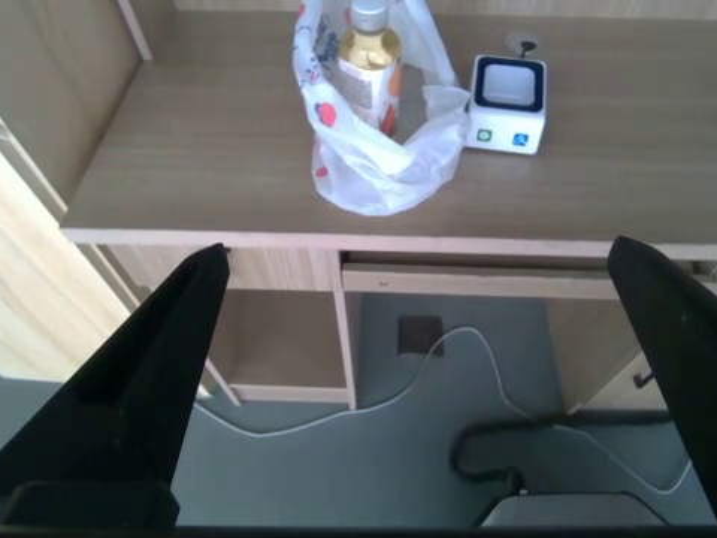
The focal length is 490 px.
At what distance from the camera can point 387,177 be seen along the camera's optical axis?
1.689ft

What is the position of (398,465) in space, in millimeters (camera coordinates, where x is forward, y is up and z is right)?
(1081, -434, 89)

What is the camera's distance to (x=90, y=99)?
659 millimetres

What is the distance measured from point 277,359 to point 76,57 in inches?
27.24

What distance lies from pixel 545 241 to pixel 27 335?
0.929 metres

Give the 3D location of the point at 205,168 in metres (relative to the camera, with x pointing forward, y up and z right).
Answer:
(0.627, 0.125, -0.190)

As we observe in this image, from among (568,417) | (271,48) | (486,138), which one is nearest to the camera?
(486,138)

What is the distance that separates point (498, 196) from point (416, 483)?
2.375 feet

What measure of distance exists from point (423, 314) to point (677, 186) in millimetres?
775

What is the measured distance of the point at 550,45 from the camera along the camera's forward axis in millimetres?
770

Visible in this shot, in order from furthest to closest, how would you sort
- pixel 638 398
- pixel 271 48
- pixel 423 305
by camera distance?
1. pixel 423 305
2. pixel 638 398
3. pixel 271 48

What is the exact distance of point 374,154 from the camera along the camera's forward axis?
506 mm

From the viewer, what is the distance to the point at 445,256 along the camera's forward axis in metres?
0.642

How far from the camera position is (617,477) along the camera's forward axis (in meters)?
1.054

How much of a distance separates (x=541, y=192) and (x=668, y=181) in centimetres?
16.1

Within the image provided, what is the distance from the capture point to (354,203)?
53.8 centimetres

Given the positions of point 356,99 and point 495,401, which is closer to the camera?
point 356,99

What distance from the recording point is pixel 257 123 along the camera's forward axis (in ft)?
2.211

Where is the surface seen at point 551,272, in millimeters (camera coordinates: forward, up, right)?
(638, -6, 253)

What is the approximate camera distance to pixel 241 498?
105.1 centimetres

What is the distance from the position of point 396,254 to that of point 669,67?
510 millimetres

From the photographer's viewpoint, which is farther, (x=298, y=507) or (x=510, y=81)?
(x=298, y=507)
